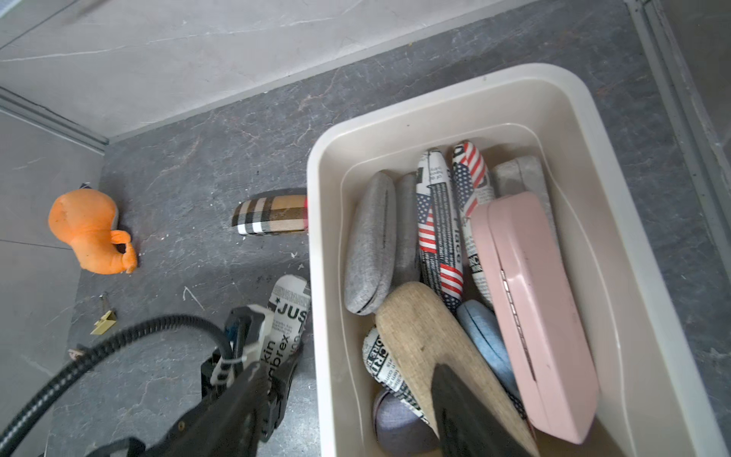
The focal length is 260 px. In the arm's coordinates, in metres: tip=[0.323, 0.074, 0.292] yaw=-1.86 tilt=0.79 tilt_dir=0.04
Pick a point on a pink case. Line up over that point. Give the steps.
Pink case: pixel (541, 329)
Going straight down, the gripper lands at: (399, 338)
Gap right in the image ≈ 0.096 m
Gap up in the image ≈ 0.010 m
Image right, in the arm's axes = (cos(yaw), sin(yaw)) = (cos(-1.86), sin(-1.86)) = (-0.285, -0.958)
Image up, in the arm's axes = (-sin(yaw), cos(yaw)) = (0.958, -0.285)
Move = gap right · image right + gap up · image up = 0.096 · (-0.285, -0.958) + 0.010 · (0.958, -0.285) = (-0.018, -0.095) m
Target = tip + move = (0.323, 0.074) + (-0.018, -0.095) = (0.305, -0.021) m
Length of the move = √((-0.018)² + (-0.095)²) = 0.097 m
Already lined up (within 0.02 m)? 0.097 ≥ 0.02, so no
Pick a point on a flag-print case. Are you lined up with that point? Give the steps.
Flag-print case: pixel (440, 250)
Going straight down, the gripper lands at: (399, 338)
Gap right in the image ≈ 0.037 m
Gap up in the image ≈ 0.072 m
Image right, in the arm's axes = (cos(yaw), sin(yaw)) = (cos(-1.86), sin(-1.86)) = (-0.285, -0.958)
Image up, in the arm's axes = (-sin(yaw), cos(yaw)) = (0.958, -0.285)
Move = gap right · image right + gap up · image up = 0.037 · (-0.285, -0.958) + 0.072 · (0.958, -0.285) = (0.058, -0.056) m
Target = tip + move = (0.323, 0.074) + (0.058, -0.056) = (0.381, 0.018) m
Length of the move = √(0.058² + (-0.056)²) = 0.081 m
Lined up (within 0.02 m)? 0.081 ≥ 0.02, so no
